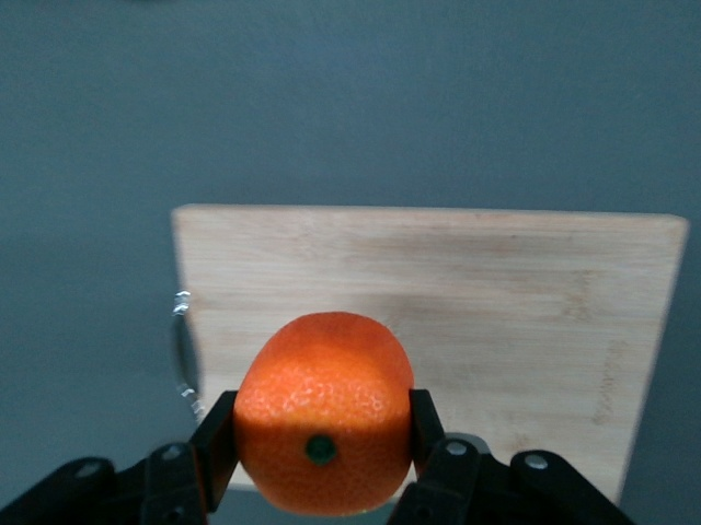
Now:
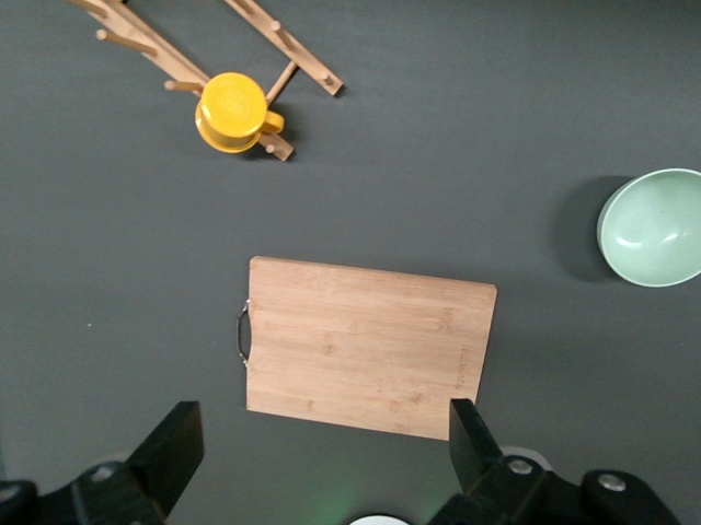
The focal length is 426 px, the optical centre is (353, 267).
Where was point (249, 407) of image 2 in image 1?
hidden
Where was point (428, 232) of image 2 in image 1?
[535, 115]
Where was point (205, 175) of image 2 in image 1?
[58, 43]
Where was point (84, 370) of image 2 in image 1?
out of view
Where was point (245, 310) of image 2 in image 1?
[179, 310]
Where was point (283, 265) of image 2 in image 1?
[239, 215]
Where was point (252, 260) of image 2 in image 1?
[178, 212]
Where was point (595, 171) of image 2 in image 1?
out of view
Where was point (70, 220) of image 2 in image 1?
out of view
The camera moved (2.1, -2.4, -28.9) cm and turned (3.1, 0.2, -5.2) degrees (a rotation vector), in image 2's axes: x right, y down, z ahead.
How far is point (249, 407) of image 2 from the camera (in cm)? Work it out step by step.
In image 1: hidden, so can't triangulate
Estimated depth ≈ 63.9 cm
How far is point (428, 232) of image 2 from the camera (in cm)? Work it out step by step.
In image 1: (535, 115)
Lens distortion: small
Without the rotation = (535, 115) rotated by (-3.1, -0.2, 5.2) degrees = (542, 157)
Disparity in x = 542 - 428 = 114 px
Pixels from centre = 542 - 353 = 189 px
Depth = (focal length × move right - pixels from centre × move ahead) / disparity = (426 × 2.1 - 189 × (-28.9)) / 114 = (894.6 - (-5462.1)) / 114 = 6356.7 / 114 = 55.8 cm
